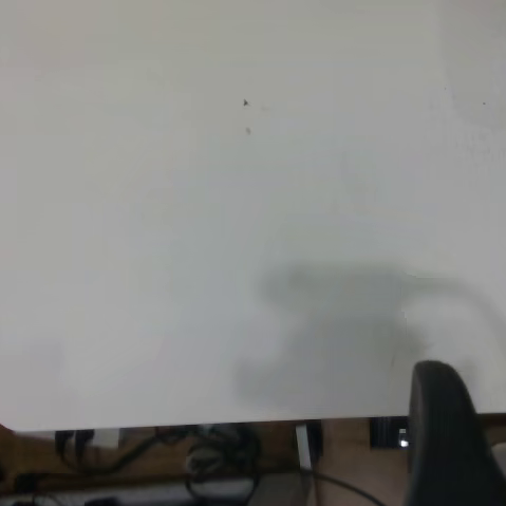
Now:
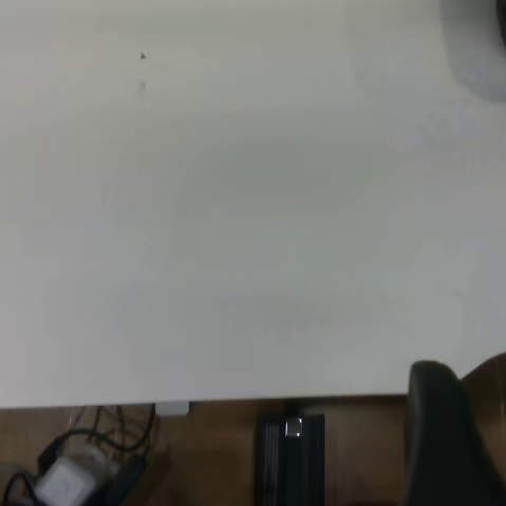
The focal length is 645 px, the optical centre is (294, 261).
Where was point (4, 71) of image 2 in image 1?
[127, 127]
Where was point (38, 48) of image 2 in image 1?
[153, 101]
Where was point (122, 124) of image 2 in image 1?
[234, 171]
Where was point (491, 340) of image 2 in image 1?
out of view
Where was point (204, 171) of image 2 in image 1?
[310, 212]
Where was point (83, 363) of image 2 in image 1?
[223, 389]
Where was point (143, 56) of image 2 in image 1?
[246, 103]
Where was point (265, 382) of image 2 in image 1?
[377, 404]
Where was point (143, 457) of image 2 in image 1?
hidden
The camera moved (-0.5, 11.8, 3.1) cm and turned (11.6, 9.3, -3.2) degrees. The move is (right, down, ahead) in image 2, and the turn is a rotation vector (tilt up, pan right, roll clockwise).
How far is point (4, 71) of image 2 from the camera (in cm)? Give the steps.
In image 1: (127, 127)
Lens distortion: small
Corrected for the turn = (127, 127) rotated by (-11.6, -9.3, 3.2) degrees = (19, 244)
Parallax in y = 244 - 71 = 173 px
Pixels from centre = 244 - 261 = -17 px
Depth = (focal length * move down - pixels from centre * move ahead) / parallax = (645 * 11.8 - (-17) * 3.1) / 173 = (7611 - (-52.7)) / 173 = 7663.7 / 173 = 44.3 cm
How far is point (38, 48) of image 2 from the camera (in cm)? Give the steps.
In image 1: (153, 101)
Lens distortion: small
Corrected for the turn = (153, 101) rotated by (-11.6, -9.3, 3.2) degrees = (50, 220)
Parallax in y = 220 - 48 = 172 px
Pixels from centre = 220 - 261 = -41 px
Depth = (focal length * move down - pixels from centre * move ahead) / parallax = (645 * 11.8 - (-41) * 3.1) / 172 = (7611 - (-127.1)) / 172 = 7738.1 / 172 = 45.0 cm
